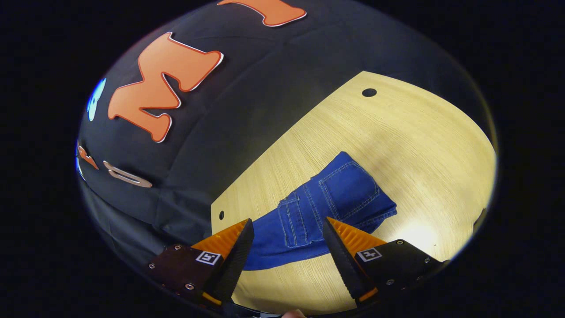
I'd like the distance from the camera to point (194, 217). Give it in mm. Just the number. 683
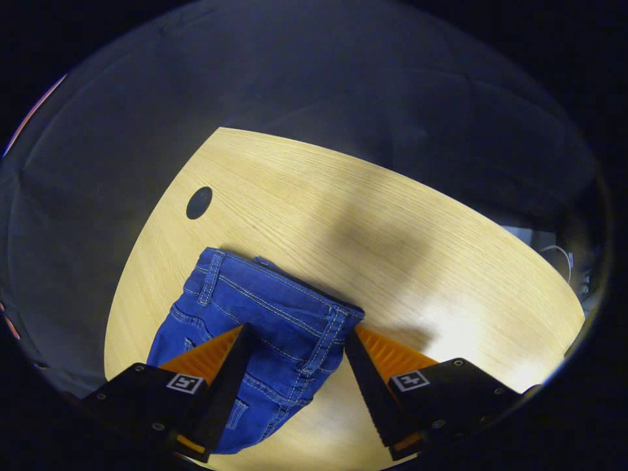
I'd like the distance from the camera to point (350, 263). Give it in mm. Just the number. 156
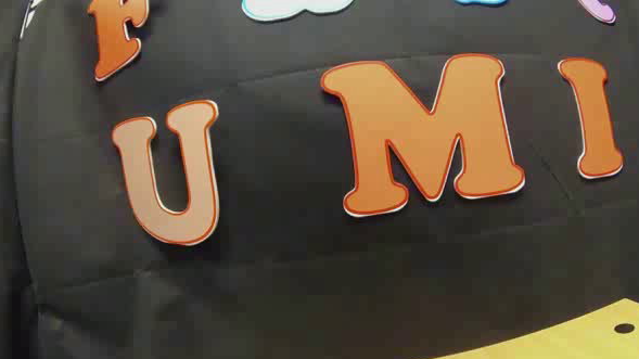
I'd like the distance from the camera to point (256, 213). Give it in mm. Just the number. 689
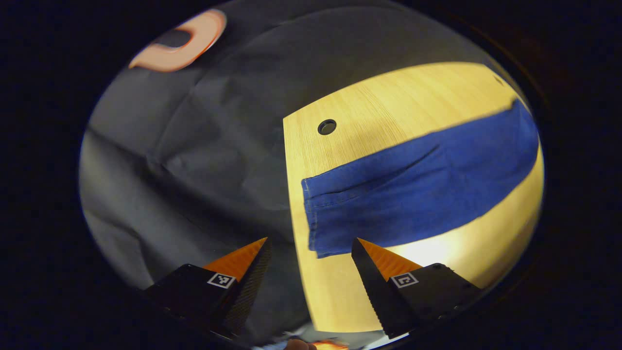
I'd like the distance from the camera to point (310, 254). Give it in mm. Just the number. 280
